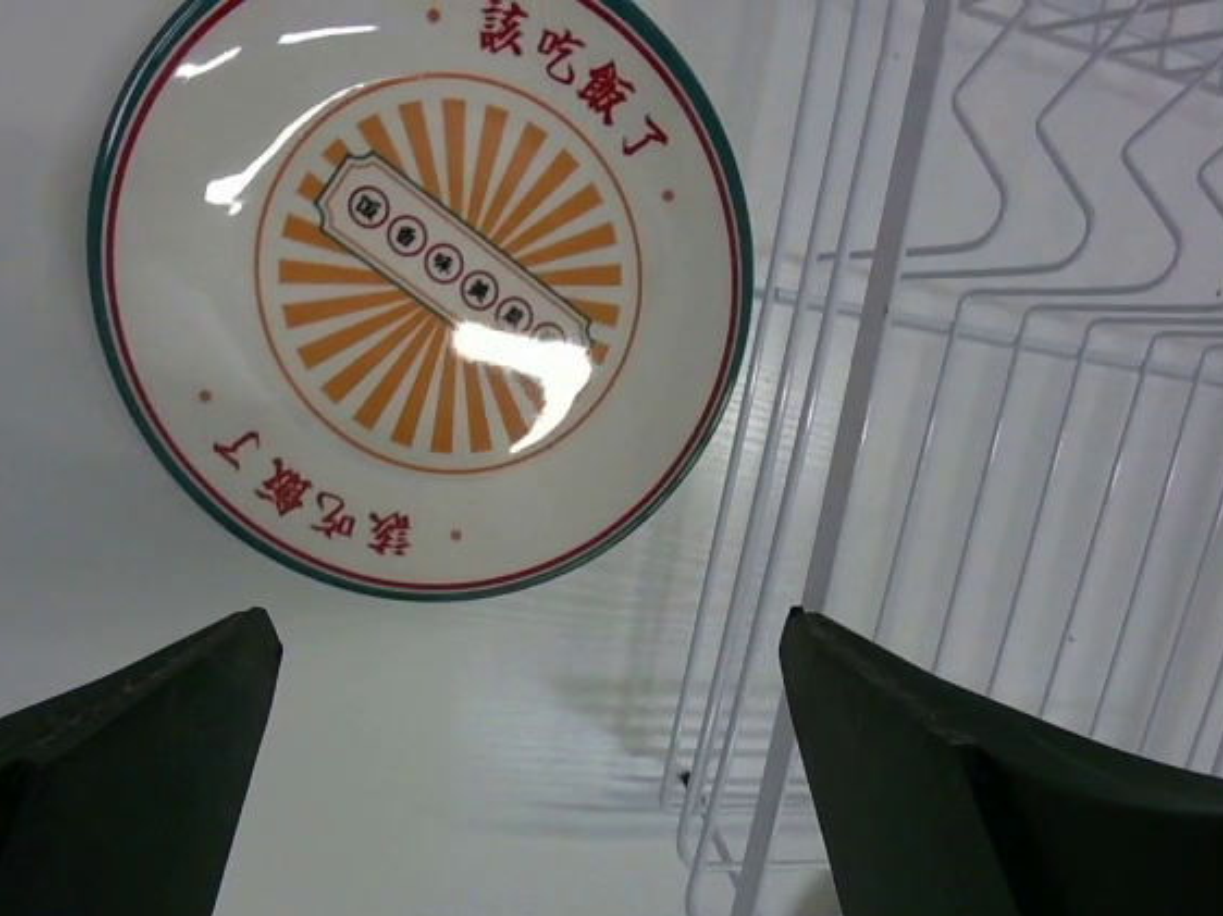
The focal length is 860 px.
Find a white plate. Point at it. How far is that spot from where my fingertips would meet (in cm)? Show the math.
Where the fingertips would meet: at (524, 629), depth ≈ 14.9 cm
White plate: at (421, 281), depth ≈ 27.1 cm
Forward = object depth − fingertip depth = 27.1 − 14.9 = 12.2 cm
Right of the fingertips ≈ -3.8 cm
Down from the fingertips ≈ -9.5 cm
Straight-line distance = √(forward² + right² + down²) = √(12.2² + (-3.8)² + (-9.5)²) = 15.9 cm
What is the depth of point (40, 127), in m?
0.240
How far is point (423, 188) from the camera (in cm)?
26.5
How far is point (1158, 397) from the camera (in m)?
0.359
